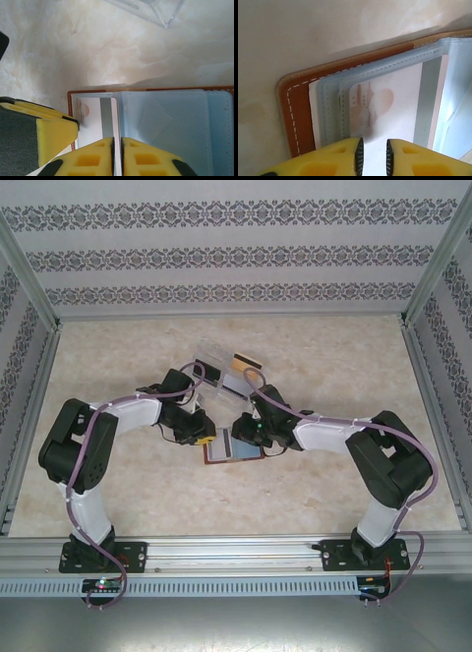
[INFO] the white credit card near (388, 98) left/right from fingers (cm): 0.6 right
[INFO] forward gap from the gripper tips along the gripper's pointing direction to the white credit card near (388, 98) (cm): 1.4
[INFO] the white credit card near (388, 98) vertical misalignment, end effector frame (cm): 1.5 up
